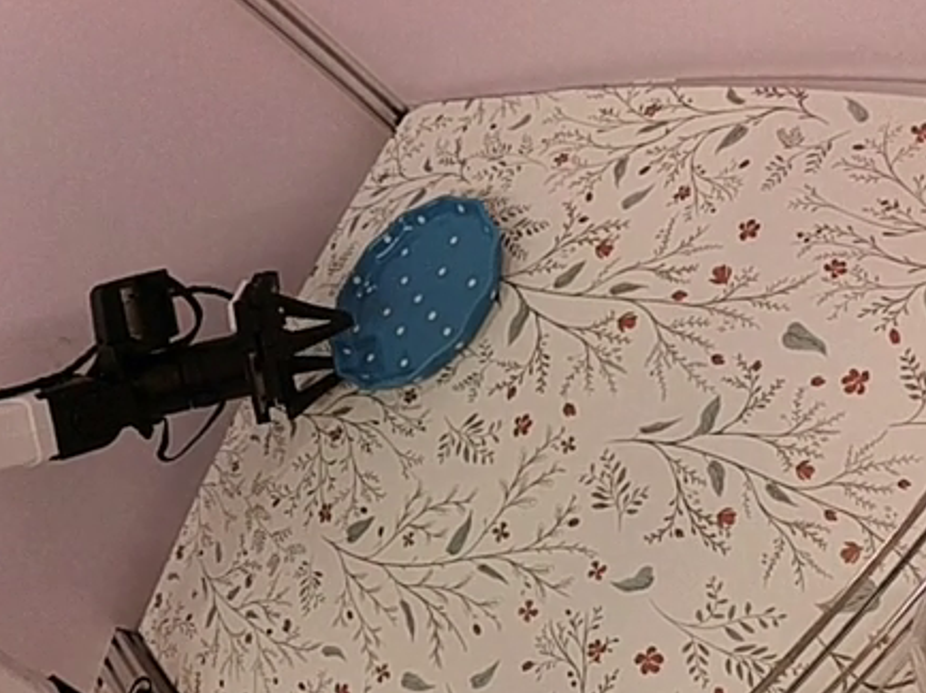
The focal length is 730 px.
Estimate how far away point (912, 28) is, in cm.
39.5
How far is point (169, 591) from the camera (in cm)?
73.4
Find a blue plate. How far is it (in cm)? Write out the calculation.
Position in the image: (419, 295)
Endpoints: (339, 373), (492, 221)
Size in pixels = sqrt((492 - 339)^2 + (373 - 221)^2) = 216 px
Real size ≈ 19.4 cm
Distance from the camera = focal length * real size / size in pixels = 730 * 19.4 / 216 = 65.6 cm
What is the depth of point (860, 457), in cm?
36.9
